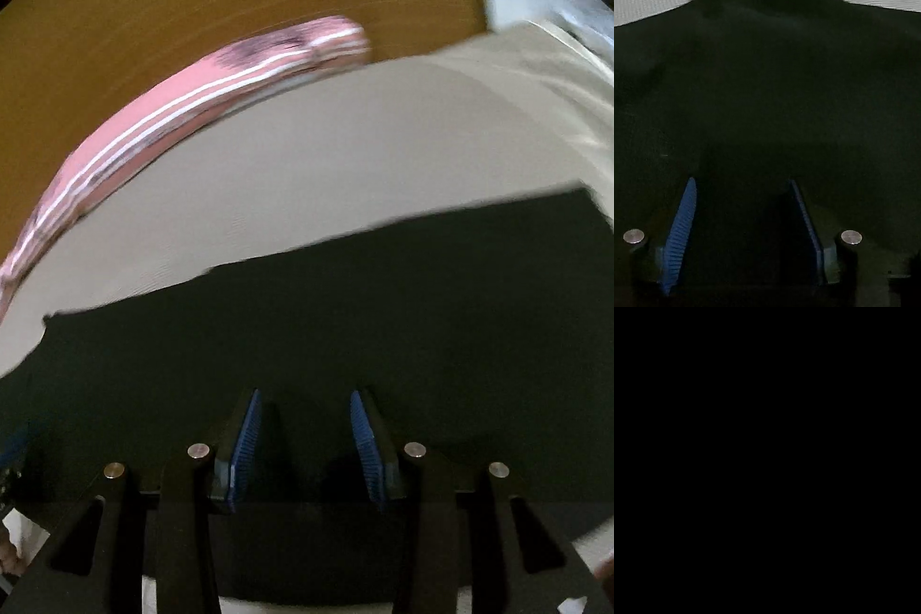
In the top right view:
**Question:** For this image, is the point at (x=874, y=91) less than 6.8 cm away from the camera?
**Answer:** no

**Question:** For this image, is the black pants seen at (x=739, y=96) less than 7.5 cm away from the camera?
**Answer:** no

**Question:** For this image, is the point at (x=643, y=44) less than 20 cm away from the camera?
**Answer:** yes

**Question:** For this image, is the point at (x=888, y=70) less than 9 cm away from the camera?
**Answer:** no

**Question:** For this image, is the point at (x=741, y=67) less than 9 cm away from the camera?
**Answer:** no

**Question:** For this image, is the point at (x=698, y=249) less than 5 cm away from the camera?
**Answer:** no

